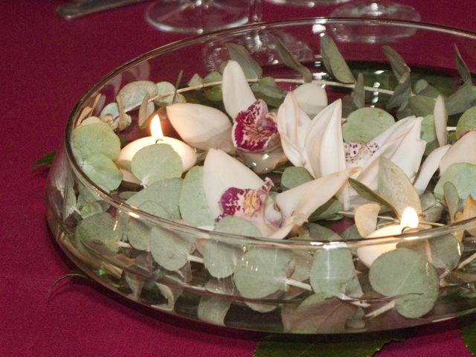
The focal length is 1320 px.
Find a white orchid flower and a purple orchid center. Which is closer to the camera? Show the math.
White orchid flower: pixel (256, 199), depth ≈ 71.2 cm
Purple orchid center: pixel (255, 129), depth ≈ 80.7 cm
Compare the depths: 71.2 < 80.7
Closer: white orchid flower
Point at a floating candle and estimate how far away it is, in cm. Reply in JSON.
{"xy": [153, 140], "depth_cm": 83.1}
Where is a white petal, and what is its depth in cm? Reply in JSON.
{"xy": [311, 194], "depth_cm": 71.4}
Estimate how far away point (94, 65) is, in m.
1.104
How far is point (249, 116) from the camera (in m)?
0.812
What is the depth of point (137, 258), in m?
0.694
